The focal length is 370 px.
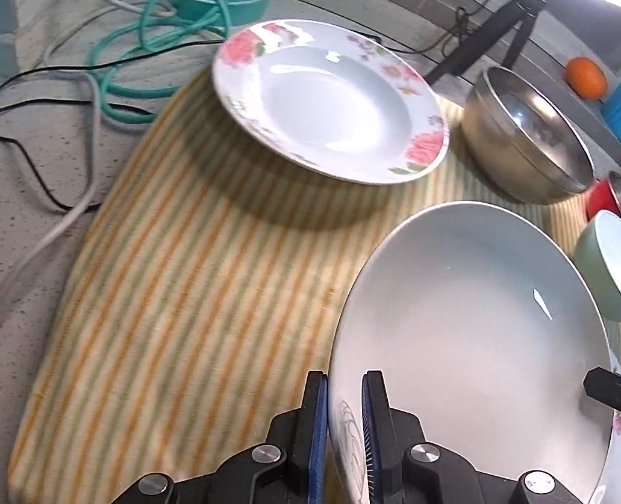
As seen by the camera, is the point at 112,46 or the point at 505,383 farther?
the point at 112,46

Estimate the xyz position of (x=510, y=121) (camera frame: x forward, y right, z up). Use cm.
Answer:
(23.6, 14.5, 10.1)

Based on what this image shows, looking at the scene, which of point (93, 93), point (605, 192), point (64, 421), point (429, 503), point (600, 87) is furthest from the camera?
point (600, 87)

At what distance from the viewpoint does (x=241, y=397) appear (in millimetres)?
171

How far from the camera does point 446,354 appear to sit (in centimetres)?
15.7

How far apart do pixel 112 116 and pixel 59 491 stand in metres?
0.252

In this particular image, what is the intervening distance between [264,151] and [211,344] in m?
0.128

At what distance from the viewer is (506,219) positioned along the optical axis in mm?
166

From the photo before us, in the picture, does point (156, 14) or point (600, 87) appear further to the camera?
point (600, 87)

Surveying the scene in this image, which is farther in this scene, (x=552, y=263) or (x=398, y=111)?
(x=398, y=111)

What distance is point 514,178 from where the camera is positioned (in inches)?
10.43

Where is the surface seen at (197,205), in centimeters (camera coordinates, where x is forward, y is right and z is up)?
(20.9, -6.6, 2.7)

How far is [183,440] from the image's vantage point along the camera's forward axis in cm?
15.3

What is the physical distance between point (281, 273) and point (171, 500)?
0.153 metres

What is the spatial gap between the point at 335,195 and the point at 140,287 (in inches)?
5.22

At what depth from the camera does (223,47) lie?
22.9 cm

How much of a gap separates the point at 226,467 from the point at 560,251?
0.190 m

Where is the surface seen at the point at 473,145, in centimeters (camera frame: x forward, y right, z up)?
(28.6, 13.6, 9.3)

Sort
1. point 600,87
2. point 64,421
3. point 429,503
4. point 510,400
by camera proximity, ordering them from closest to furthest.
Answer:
point 429,503 < point 64,421 < point 510,400 < point 600,87

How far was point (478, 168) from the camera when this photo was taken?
1.012 feet

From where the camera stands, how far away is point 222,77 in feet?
0.714

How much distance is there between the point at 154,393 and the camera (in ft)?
0.522

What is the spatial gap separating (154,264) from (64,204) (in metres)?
0.100
